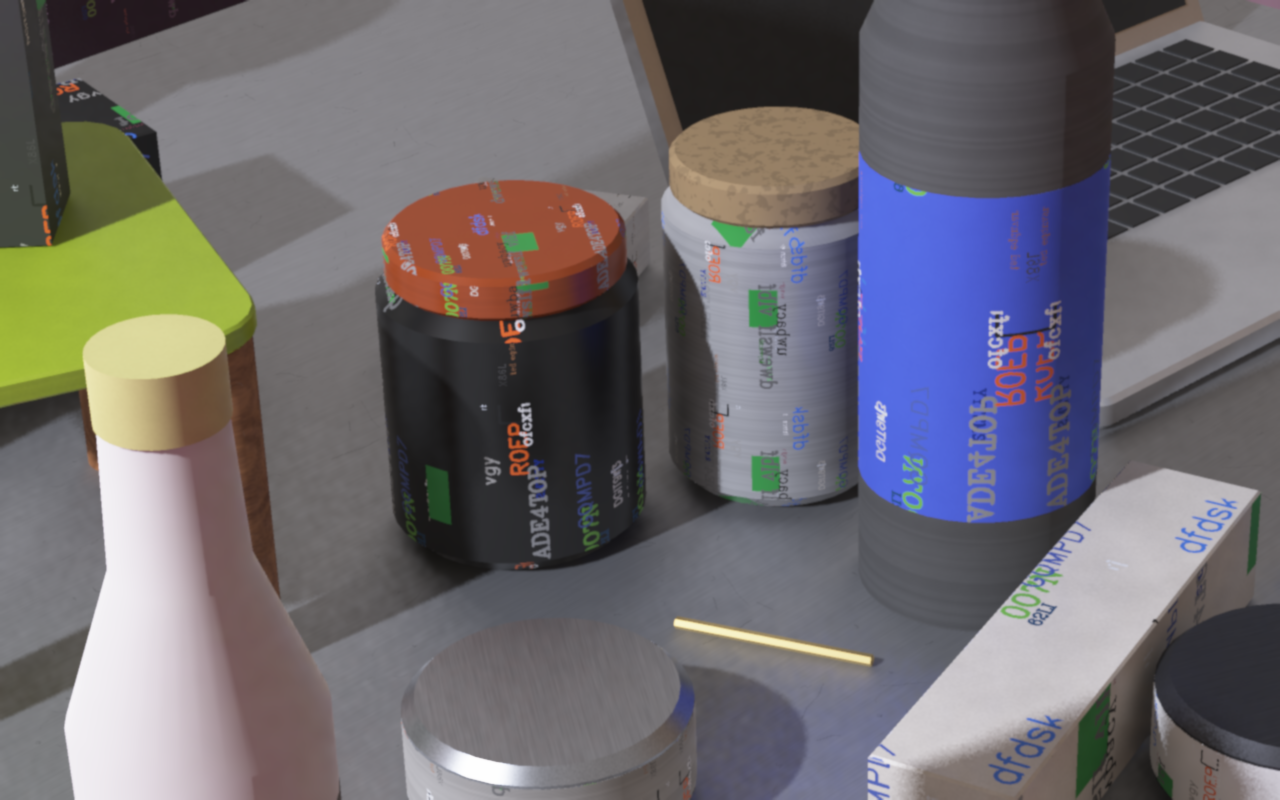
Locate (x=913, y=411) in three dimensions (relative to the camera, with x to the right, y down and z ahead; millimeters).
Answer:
(84, 4, 933)

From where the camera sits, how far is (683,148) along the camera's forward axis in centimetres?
100.7

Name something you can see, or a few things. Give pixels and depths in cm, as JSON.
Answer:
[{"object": "jar", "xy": [511, 373], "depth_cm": 96.3}]

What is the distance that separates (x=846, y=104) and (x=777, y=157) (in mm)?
263

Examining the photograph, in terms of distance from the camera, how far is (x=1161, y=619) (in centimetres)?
89.3

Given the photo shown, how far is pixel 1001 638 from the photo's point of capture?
2.902ft

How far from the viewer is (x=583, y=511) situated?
994mm

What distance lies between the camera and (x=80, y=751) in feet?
2.21

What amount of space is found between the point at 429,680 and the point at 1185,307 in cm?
37.9

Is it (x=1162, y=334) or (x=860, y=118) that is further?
(x=1162, y=334)

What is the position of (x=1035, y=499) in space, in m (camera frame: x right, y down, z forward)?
(0.122, 0.031, 0.942)

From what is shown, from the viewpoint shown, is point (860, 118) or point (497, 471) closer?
point (860, 118)

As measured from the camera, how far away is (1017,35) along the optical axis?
2.863 ft

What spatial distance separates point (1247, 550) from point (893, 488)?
0.372 ft

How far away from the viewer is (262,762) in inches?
26.24

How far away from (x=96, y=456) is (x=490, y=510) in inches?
6.51

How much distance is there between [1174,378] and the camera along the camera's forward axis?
1091 millimetres

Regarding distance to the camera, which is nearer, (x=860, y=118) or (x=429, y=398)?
(x=860, y=118)
